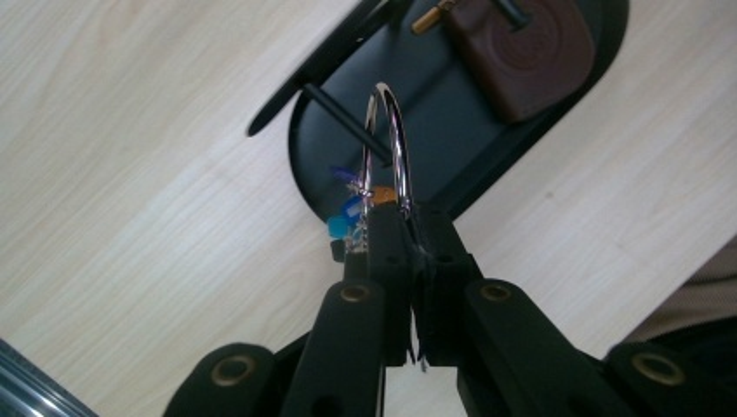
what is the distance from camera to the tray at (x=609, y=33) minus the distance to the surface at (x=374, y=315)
Around 0.231 m.
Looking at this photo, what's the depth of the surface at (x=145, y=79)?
Around 0.287 m.
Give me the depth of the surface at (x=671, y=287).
Around 0.343 m.
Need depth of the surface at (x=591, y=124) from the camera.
Around 0.320 m.
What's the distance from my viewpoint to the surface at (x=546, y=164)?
Around 0.321 m.
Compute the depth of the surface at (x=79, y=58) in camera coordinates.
Around 0.281 m.
